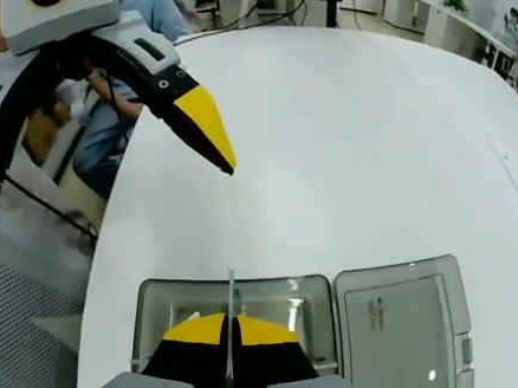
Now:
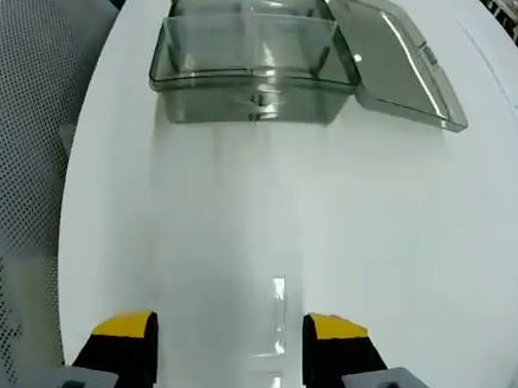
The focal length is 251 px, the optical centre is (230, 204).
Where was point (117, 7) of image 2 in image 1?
[90, 256]
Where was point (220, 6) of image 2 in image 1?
[207, 310]
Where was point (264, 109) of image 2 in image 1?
out of view
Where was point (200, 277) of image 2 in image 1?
out of view
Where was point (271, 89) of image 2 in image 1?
out of view
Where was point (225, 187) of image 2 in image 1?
out of view
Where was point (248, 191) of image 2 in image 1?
out of view
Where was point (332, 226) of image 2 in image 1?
out of view
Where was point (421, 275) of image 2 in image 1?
out of view
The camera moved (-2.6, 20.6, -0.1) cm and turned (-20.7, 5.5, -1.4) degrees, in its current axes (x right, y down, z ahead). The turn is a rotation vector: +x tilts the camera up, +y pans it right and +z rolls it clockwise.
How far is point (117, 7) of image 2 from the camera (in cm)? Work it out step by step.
Same point in image 1: (90, 256)
Lens distortion: too large to triangulate
Depth by eye ≈ 21.0 cm
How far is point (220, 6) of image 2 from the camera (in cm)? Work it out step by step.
Same point in image 1: (207, 310)
Lens distortion: too large to triangulate
Depth by eye ≈ 18.9 cm
